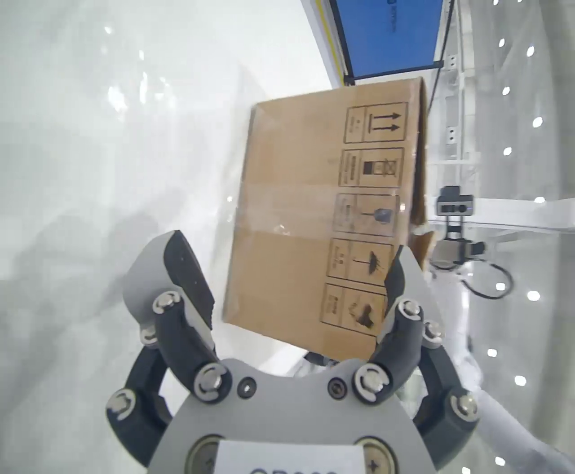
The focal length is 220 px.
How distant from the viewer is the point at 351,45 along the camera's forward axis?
7.308 ft

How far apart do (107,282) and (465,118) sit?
10.135m

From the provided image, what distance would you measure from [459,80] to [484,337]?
9.120 m

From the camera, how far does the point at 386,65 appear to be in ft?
7.868

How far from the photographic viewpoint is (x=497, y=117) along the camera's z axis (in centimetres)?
663.3

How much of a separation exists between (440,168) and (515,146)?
7.322ft

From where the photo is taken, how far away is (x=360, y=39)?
2.145 metres

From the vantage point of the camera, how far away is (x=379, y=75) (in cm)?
255.8

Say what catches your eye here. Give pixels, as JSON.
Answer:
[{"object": "big brown cardboard box", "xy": [324, 215]}]

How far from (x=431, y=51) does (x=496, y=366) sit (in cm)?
944.7

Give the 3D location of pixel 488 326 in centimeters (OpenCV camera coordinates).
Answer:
(679.9, 311.1, 701.4)

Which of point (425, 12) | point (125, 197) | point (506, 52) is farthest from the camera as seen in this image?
point (506, 52)

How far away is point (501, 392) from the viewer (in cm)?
631.8

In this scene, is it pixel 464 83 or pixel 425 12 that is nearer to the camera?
pixel 425 12

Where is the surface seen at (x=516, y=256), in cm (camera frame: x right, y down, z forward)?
(699.6, 61.8, 624.8)

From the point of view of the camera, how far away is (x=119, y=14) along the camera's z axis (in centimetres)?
29.4

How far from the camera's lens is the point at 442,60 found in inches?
86.62
